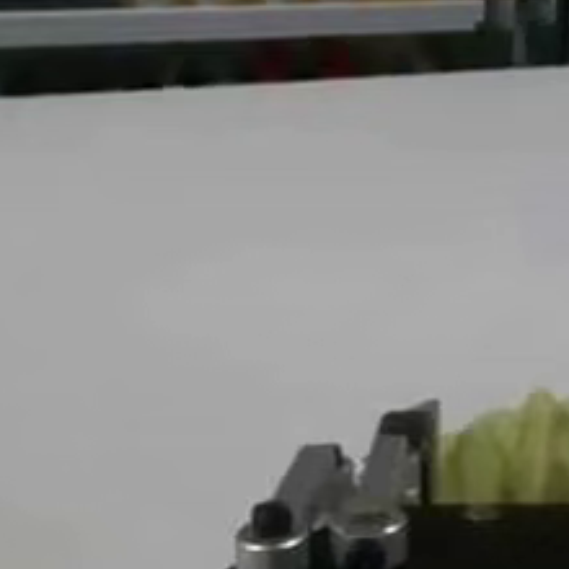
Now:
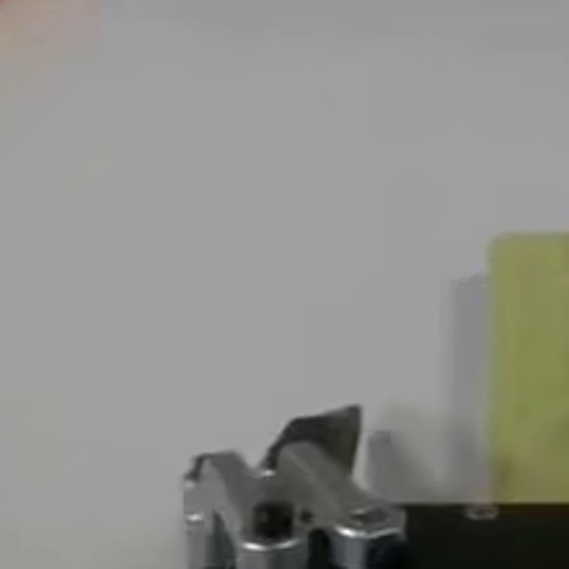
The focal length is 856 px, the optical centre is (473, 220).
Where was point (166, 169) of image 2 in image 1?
out of view
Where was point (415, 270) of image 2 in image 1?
[136, 438]
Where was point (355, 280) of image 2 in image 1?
[63, 462]
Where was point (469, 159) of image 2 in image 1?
[186, 300]
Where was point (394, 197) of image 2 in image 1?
[101, 355]
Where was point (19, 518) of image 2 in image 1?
out of view
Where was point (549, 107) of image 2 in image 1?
[267, 235]
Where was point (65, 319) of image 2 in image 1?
out of view
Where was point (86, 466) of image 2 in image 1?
out of view
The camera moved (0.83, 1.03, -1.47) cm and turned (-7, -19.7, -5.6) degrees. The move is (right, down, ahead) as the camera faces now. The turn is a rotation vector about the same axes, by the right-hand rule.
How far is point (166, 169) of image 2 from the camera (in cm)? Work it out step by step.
Same point in image 1: out of view, so can't triangulate
Depth ≈ 38.0 cm
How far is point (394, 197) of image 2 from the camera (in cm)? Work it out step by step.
Same point in image 1: (101, 355)
Lens distortion: small
Without the rotation = (101, 355) rotated by (7, 19.7, 5.6) degrees = (413, 222)
Disparity in y = 222 - 197 = 25 px
Pixels from centre = 222 - 220 = 2 px
Depth = (focal length × move down - pixels from centre × move ahead) / disparity = (856 × 1.03 - 2 × (-1.47)) / 25 = (881.68 - (-2.94)) / 25 = 884.62 / 25 = 35.4 cm
